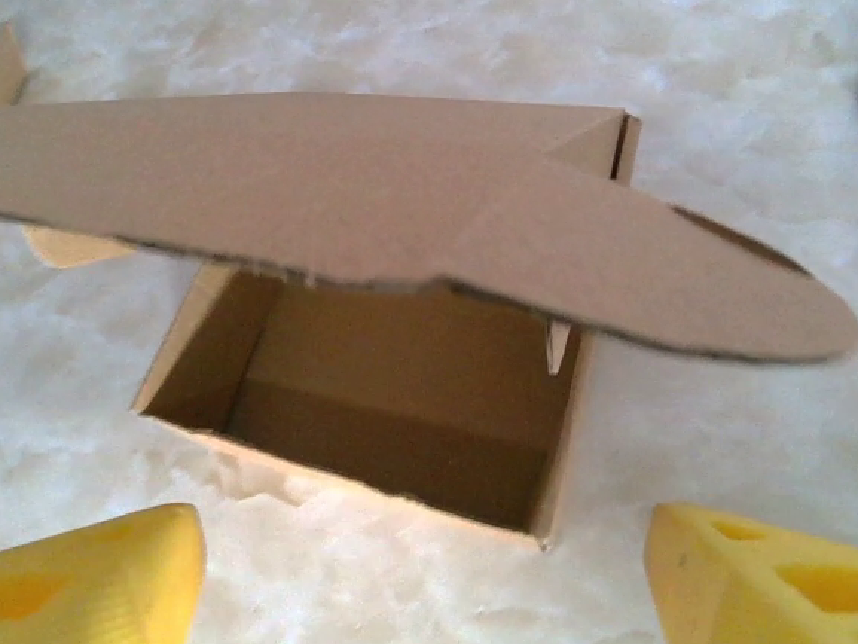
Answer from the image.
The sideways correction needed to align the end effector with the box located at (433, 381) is 4 millimetres right.
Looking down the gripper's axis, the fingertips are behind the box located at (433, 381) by 137 millimetres.
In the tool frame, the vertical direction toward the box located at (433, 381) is down.
